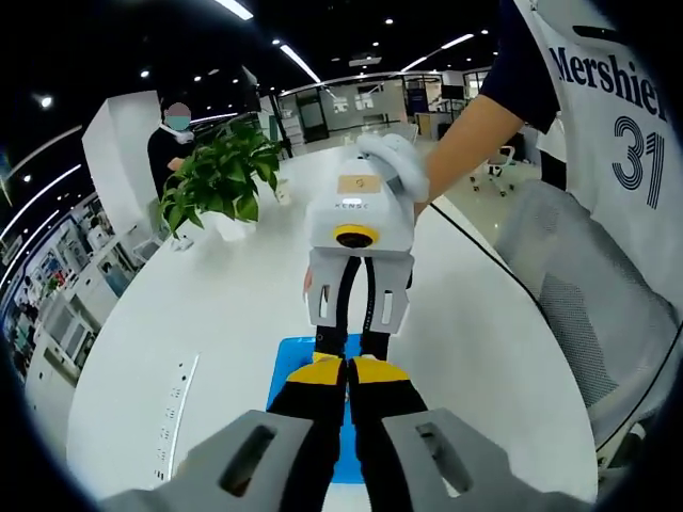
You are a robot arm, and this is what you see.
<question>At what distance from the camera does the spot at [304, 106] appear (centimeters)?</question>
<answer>About 516.3 centimeters.</answer>
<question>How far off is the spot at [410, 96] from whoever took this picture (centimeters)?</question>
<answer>About 479.8 centimeters.</answer>
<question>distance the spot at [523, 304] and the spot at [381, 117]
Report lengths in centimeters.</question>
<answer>About 645.2 centimeters.</answer>
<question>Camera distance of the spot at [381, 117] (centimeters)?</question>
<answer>About 532.5 centimeters.</answer>
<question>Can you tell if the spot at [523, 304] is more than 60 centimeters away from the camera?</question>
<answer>Nope.</answer>
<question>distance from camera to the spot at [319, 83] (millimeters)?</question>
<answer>About 4771 millimeters.</answer>
